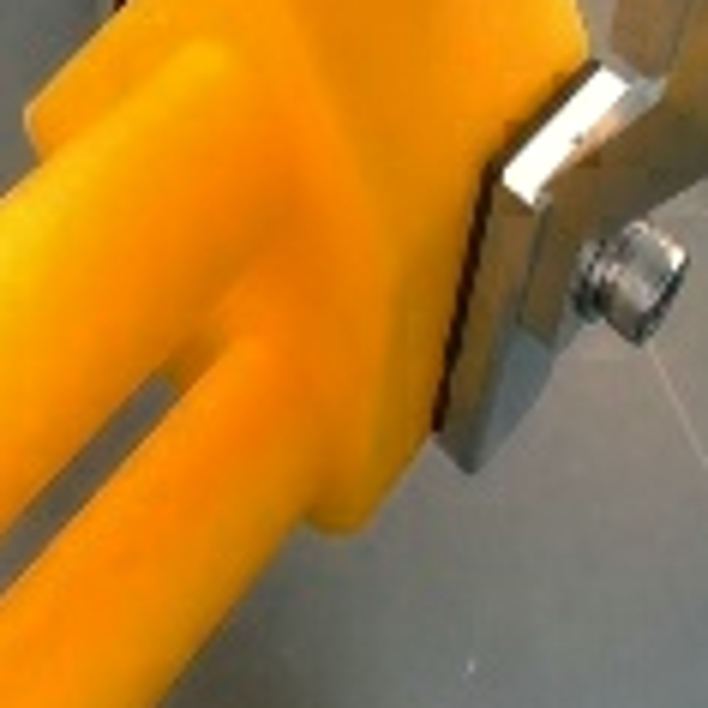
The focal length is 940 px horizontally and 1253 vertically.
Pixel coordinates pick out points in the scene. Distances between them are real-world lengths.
**What is the Euclidean distance between the spot at pixel (x=57, y=603) and the spot at pixel (x=663, y=9)?**
Approximately 8.3 centimeters.

**Distance of the spot at pixel (x=501, y=489) from the lens?**
Approximately 25.1 centimeters.

**How do the spot at pixel (x=57, y=603) and the spot at pixel (x=525, y=3) compare, which is closer to the camera?**
The spot at pixel (x=57, y=603).

